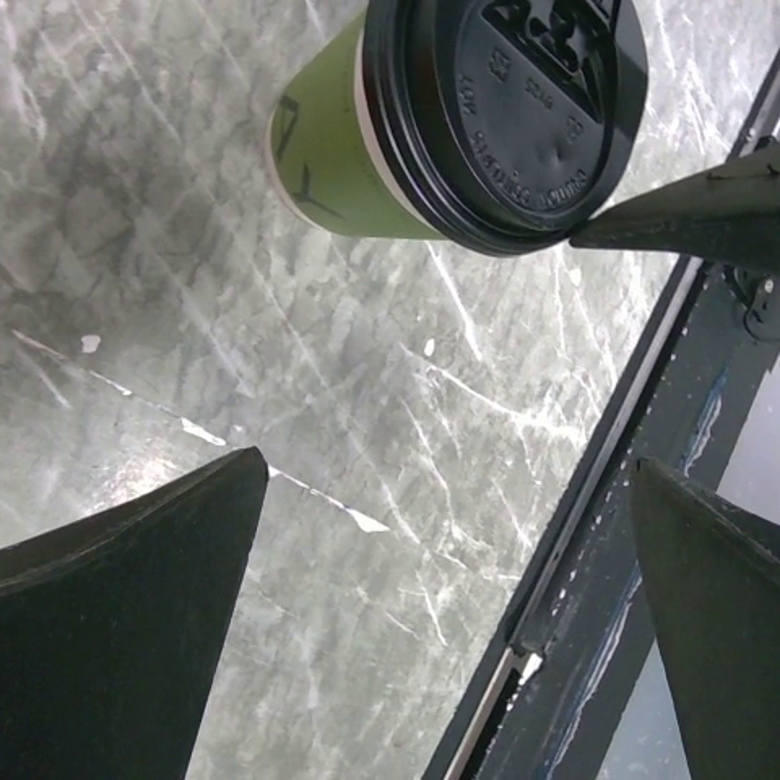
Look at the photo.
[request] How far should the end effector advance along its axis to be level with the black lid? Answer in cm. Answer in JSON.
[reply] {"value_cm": 7.8}
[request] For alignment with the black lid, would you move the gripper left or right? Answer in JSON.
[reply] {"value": "right"}
